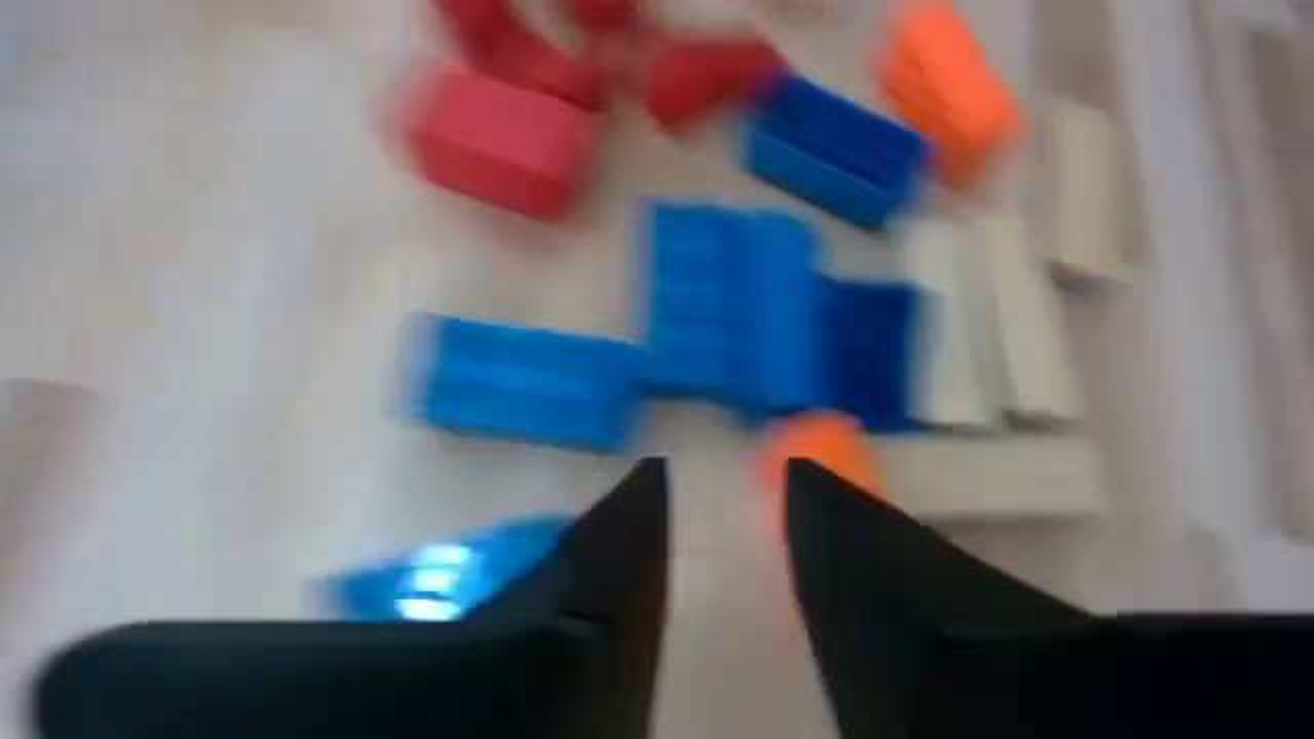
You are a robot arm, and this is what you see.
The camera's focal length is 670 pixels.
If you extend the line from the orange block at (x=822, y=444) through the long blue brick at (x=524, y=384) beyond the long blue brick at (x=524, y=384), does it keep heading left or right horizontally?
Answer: left
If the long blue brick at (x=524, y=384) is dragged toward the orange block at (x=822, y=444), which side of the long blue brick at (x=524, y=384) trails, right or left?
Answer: left
